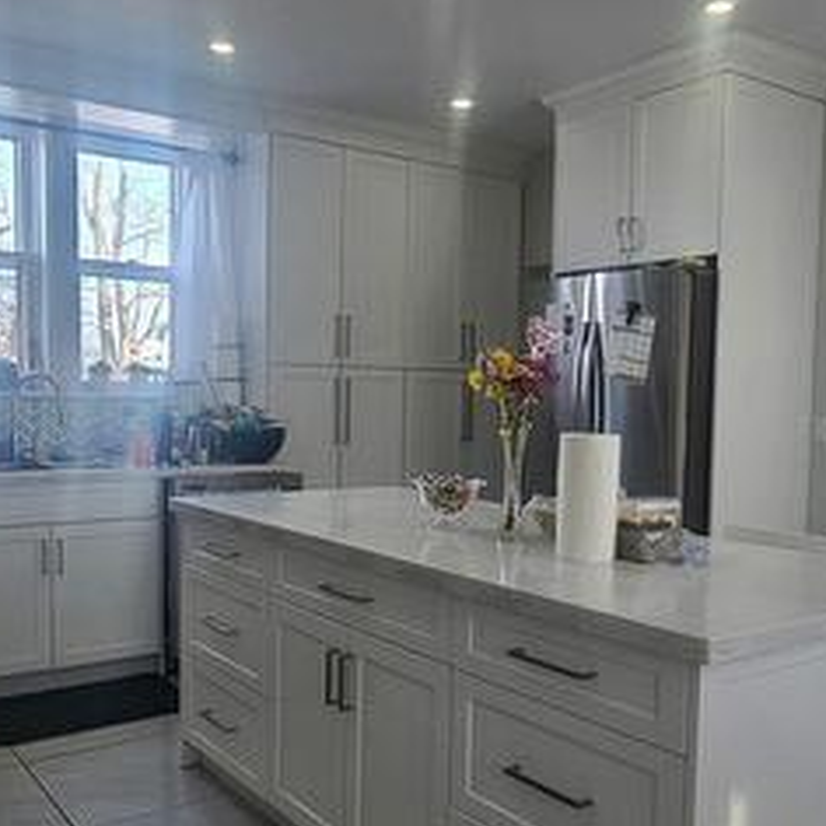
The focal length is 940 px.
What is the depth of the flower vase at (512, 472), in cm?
222.7
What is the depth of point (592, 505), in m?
1.92
